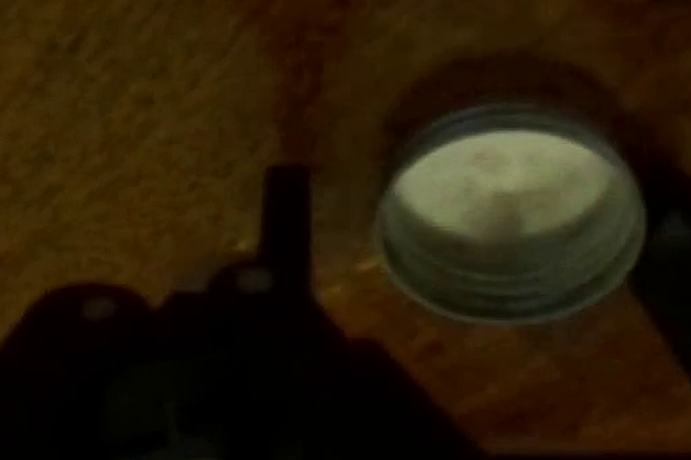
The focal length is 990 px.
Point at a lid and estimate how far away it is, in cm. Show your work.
Position in the image: (512, 225)
Opposite edges: (375, 213), (645, 213)
Size in pixels = 645 - 375 = 270 px
Physical size ≈ 4.4 cm
Depth = focal length * physical size / size in pixels = 990 * 4.4 / 270 = 16.1 cm
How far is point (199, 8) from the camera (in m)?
0.155
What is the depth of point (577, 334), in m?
0.190
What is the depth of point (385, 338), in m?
0.196
